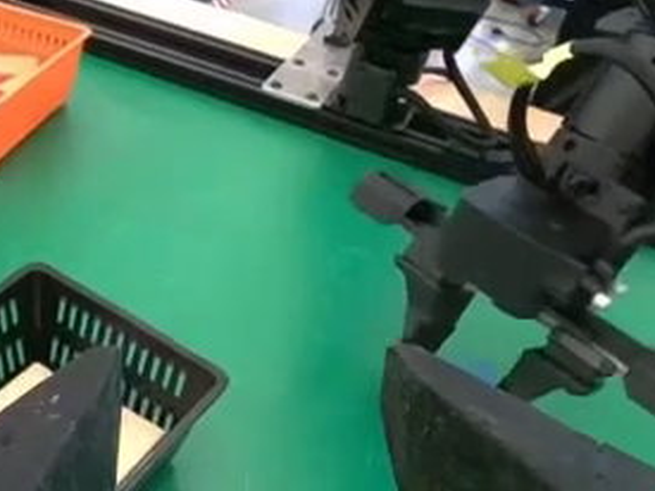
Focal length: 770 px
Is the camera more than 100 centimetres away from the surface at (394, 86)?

nope

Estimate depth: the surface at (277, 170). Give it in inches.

It's roughly 21.7 inches from the lens.

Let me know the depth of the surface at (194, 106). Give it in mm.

I'd estimate 599 millimetres.

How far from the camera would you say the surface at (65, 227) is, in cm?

Around 45.2 centimetres.

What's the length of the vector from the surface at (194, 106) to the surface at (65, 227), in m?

About 0.185 metres, straight-line.

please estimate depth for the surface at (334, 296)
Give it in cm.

46.2 centimetres, roughly.

